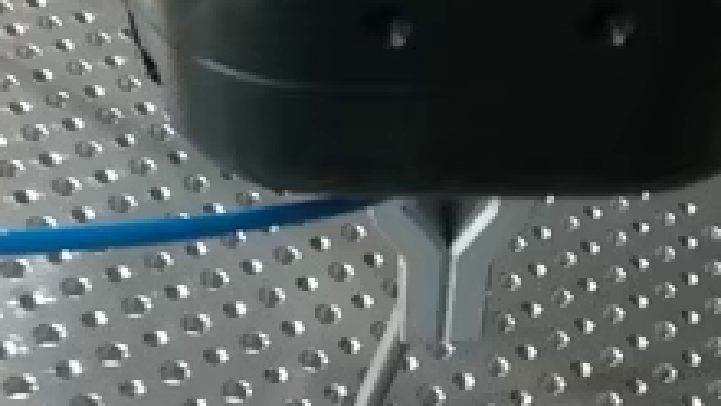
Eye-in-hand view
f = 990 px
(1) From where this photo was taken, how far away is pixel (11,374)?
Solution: 295 mm.
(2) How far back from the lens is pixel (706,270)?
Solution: 395 mm.
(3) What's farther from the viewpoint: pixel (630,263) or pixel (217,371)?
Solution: Pixel (630,263).
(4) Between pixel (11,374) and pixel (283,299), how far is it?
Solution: 91 mm.
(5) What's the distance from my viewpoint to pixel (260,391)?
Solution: 310 mm.
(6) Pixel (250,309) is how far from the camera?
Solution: 332 mm.
